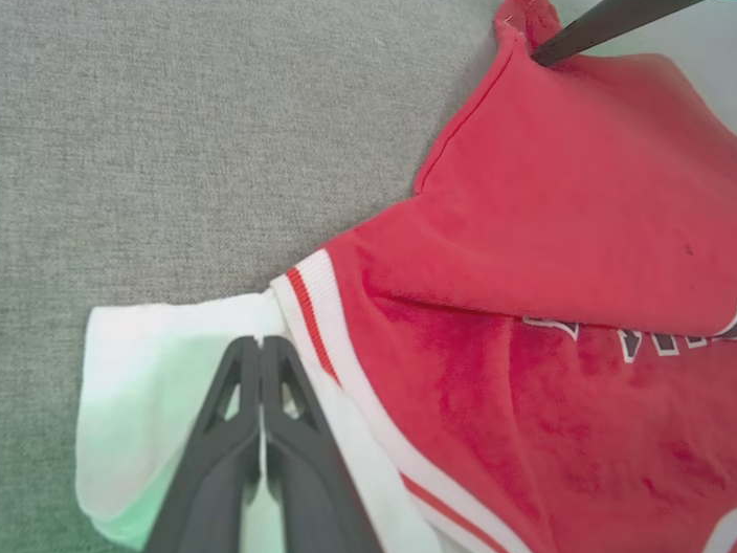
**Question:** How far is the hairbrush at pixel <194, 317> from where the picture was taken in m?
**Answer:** I can't tell, because I don't see any hairbrush.

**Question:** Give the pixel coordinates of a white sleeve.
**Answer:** <144, 396>

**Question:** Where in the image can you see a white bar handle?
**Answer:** I can't answer that: there isn't a white bar handle in the photo.

